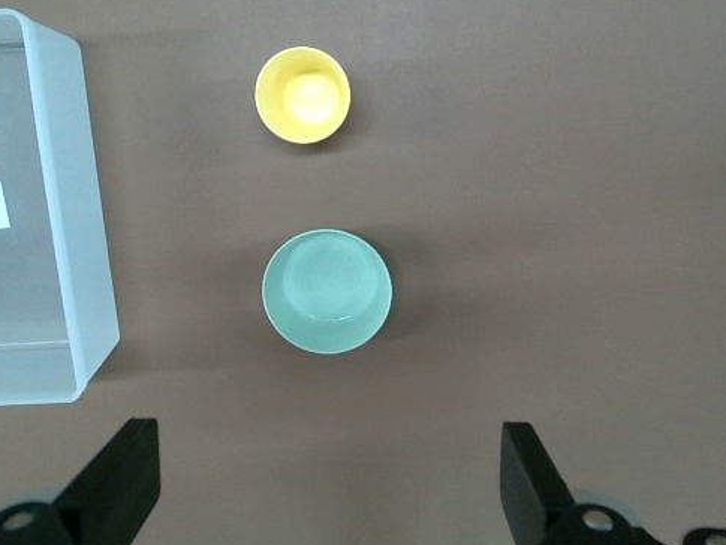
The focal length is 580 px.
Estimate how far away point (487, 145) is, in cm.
56.0
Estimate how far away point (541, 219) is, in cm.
57.5
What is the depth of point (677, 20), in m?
0.537
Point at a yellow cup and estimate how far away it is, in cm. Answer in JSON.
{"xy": [303, 96], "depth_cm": 54.2}
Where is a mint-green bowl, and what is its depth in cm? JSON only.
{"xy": [327, 283], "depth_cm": 58.6}
